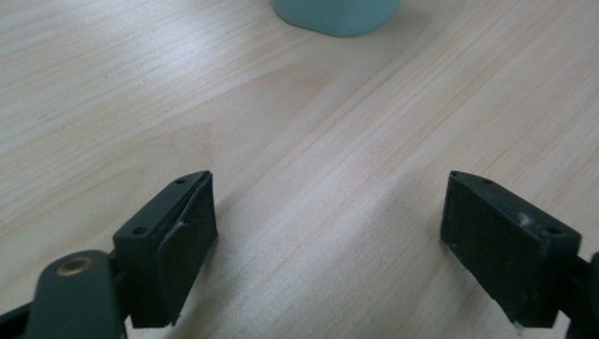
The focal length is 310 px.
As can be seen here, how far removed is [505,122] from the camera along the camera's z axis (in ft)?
0.433

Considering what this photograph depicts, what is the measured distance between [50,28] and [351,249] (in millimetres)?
179

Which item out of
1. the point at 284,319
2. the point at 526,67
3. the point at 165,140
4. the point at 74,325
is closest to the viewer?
the point at 74,325

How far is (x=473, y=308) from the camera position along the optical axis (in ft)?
0.311

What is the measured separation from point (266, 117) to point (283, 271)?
0.206ft

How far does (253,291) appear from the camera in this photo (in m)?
0.095

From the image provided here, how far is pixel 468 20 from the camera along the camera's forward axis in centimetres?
16.7

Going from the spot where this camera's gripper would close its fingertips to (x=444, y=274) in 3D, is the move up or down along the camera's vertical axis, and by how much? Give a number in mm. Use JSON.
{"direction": "down", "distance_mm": 27}

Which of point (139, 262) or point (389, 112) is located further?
point (389, 112)

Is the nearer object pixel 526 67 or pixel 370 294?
pixel 370 294

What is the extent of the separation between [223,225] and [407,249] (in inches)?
2.48

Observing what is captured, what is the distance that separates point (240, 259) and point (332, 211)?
3.5 cm

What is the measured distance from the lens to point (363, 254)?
0.334ft

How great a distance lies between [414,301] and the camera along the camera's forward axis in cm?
9.5

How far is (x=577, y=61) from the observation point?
153 mm

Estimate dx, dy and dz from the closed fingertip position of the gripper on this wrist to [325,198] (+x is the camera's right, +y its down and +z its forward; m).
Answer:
(0.000, 0.003, -0.002)

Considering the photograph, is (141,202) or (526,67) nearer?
(141,202)

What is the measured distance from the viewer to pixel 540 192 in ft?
0.379

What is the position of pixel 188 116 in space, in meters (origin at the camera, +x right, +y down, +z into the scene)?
(-0.046, -0.022, 0.127)

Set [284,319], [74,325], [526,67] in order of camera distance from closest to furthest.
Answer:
[74,325]
[284,319]
[526,67]

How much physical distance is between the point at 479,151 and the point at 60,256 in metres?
0.157

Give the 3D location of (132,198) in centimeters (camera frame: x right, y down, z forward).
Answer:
(-6.0, 1.0, 10.9)

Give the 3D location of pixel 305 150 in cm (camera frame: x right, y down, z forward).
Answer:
(0.2, -0.8, 12.1)

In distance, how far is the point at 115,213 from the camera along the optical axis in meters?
0.106

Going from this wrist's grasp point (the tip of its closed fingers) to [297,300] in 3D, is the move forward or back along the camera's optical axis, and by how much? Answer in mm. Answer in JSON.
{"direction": "back", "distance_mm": 19}

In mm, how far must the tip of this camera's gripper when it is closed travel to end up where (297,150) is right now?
20

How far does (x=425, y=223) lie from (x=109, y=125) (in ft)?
0.421
